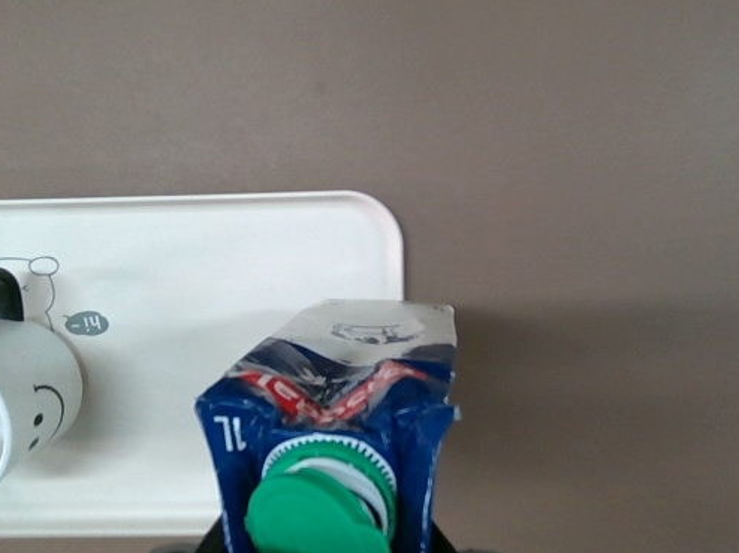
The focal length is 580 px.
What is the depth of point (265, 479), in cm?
11.1
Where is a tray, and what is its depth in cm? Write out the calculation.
Location: (163, 287)
Endpoints: (151, 198), (160, 534)
Span in the image = sqrt((160 - 151)^2 + (534 - 198)^2) = 336 px
True span ≈ 22.5 cm
Distance = focal length * true span / span in the image = 580 * 22.5 / 336 = 38.8 cm
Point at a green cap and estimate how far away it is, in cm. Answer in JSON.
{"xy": [319, 541], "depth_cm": 11.0}
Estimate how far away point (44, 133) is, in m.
0.357
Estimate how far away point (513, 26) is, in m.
0.341
